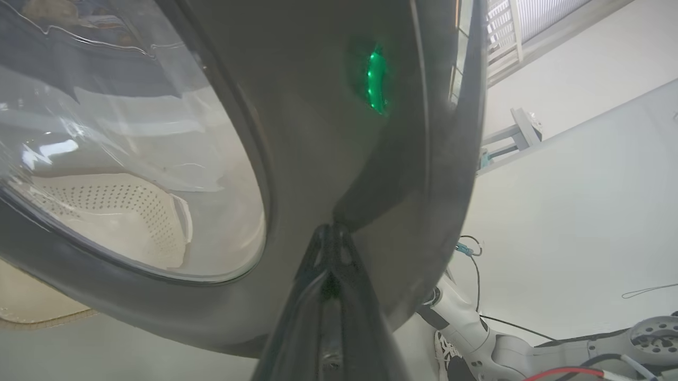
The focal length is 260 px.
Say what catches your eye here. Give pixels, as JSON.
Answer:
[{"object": "glass", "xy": [105, 132]}]

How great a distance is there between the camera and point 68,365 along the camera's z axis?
0.386 m

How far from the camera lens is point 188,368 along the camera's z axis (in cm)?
49.0

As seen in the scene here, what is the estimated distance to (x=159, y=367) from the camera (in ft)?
1.522
